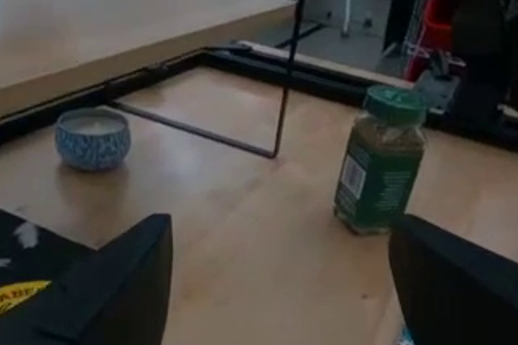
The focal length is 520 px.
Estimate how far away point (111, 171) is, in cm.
43.5
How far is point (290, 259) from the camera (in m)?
0.356
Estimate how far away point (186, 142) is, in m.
0.503
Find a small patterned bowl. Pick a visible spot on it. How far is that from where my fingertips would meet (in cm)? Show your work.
Where the fingertips would meet: at (283, 240), depth ~ 11.0 cm
Small patterned bowl: at (91, 130), depth ~ 42.7 cm
Forward = object depth - fingertip depth = 42.7 - 11.0 = 31.7 cm
Right of the fingertips ~ -12.8 cm
Down from the fingertips ~ -3.5 cm
Straight-line distance = sqrt(forward**2 + right**2 + down**2) = sqrt(31.7**2 + (-12.8)**2 + (-3.5)**2) = 34.4 cm
